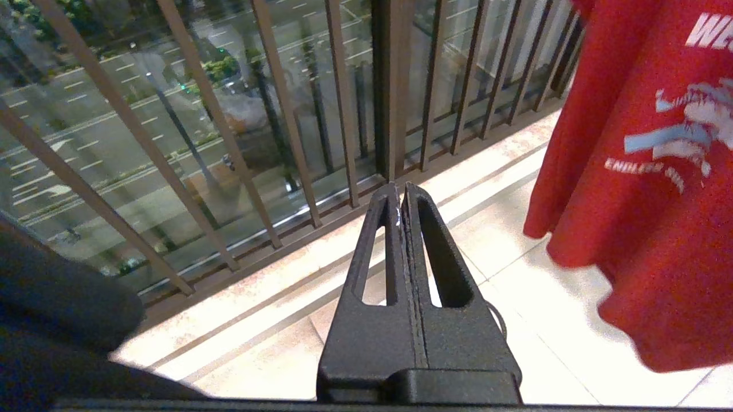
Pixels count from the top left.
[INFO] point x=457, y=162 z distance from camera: 1.4 m
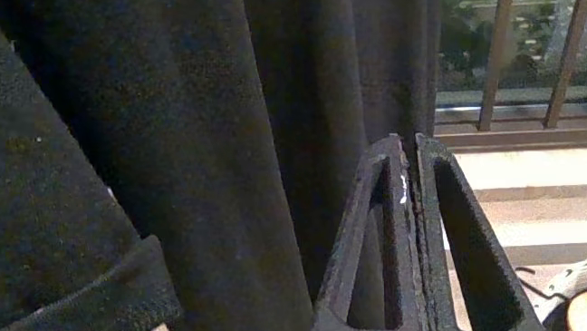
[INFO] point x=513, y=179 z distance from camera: 1.2 m
